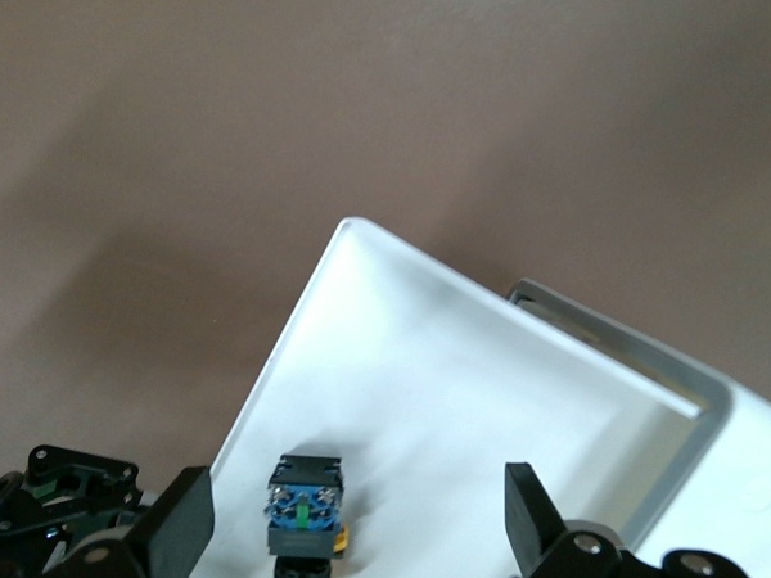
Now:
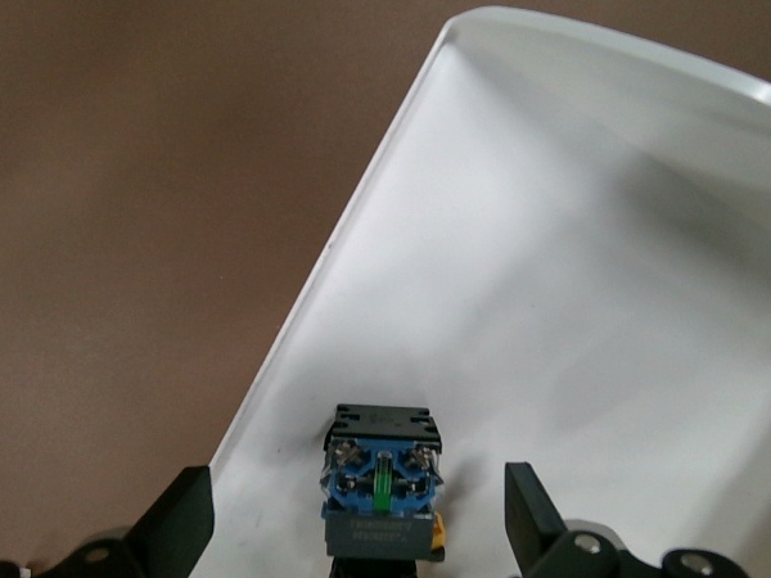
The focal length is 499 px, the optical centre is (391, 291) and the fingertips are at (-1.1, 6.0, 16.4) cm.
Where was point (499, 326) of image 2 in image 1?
[387, 405]
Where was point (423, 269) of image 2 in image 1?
[335, 370]
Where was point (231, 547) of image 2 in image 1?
[214, 546]
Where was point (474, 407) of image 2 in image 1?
[372, 456]
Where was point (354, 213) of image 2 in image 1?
[285, 339]
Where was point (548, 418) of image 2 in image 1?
[423, 462]
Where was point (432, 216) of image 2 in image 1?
[340, 337]
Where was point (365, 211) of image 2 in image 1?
[293, 336]
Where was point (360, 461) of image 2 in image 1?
[288, 497]
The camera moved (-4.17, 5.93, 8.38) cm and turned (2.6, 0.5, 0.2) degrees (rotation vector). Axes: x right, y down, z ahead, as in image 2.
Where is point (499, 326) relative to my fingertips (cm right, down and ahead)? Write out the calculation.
Match in image 1: (387, 405)
Lens distortion: small
Corrected for the turn = (387, 405) rotated by (-2.6, -0.5, -0.2) degrees = (383, 429)
Shift in x = 383 - 499 = -116 px
Pixels from centre = 383 - 391 = -8 px
Depth = (focal length * move right - pixels from centre * move ahead) / shift = (499 * (-4.17) - (-8) * 8.38) / (-116) = (-2080.83 - (-67.04)) / (-116) = -2013.79 / (-116) = 17.4 cm
Right of the camera = (x - centre x) * depth / focal length = (499 - 391) * 17.4 / 499 = 3.8 cm
Down from the camera = (y - centre y) * depth / focal length = (326 - 291) * 17.4 / 499 = 1.2 cm
From the fingertips = (right, down, depth) - fingertips = (3.8, 1.2, 17.4) - (-1.1, 6.0, 16.4) = (4.9, -4.8, 1.0) cm
Between the fingers? no
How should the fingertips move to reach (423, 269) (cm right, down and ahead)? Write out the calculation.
Match in image 1: (335, 370)
Lens distortion: small
Corrected for the turn = (335, 370) rotated by (-2.6, -0.5, -0.2) degrees = (330, 394)
Shift in y = 394 - 269 = 125 px
Pixels from centre = 394 - 291 = 103 px
Depth = (focal length * move down - pixels from centre * move ahead) / shift = (499 * 5.93 - 103 * 8.38) / 125 = (2959.07 - 863.14) / 125 = 2095.93 / 125 = 16.8 cm
Right of the camera = (x - centre x) * depth / focal length = (423 - 391) * 16.8 / 499 = 1.1 cm
Down from the camera = (y - centre y) * depth / focal length = (269 - 291) * 16.8 / 499 = -0.7 cm
From the fingertips = (right, down, depth) - fingertips = (1.1, -0.7, 16.8) - (-1.1, 6.0, 16.4) = (2.2, -6.7, 0.4) cm
Between the fingers? no
